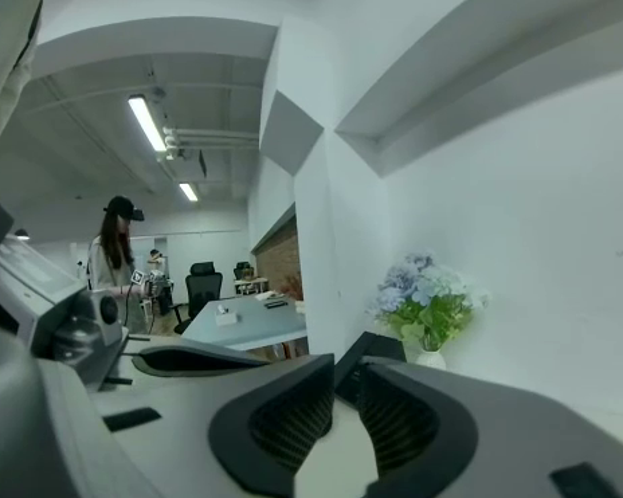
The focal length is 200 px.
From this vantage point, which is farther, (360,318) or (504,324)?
(360,318)

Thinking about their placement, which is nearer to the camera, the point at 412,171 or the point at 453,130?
the point at 453,130

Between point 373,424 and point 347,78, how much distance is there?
707 millimetres

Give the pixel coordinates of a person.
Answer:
(117, 244)

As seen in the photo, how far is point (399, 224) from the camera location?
559 millimetres

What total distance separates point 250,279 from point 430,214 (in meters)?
3.728

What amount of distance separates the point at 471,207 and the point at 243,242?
5701mm

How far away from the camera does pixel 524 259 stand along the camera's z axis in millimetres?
245

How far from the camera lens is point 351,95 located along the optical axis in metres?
0.470

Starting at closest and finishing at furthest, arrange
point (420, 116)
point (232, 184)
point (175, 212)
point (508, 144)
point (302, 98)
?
1. point (508, 144)
2. point (420, 116)
3. point (302, 98)
4. point (232, 184)
5. point (175, 212)

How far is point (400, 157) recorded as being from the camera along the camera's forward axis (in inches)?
20.79

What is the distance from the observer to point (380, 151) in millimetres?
610

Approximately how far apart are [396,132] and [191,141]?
2991 mm

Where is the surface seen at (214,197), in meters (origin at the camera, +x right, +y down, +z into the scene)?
(-2.663, -1.376, 5.327)

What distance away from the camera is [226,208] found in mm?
5576

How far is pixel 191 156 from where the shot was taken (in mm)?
2947

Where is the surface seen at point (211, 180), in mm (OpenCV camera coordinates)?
(-2168, -1455, 4146)

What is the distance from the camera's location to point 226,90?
2144 millimetres
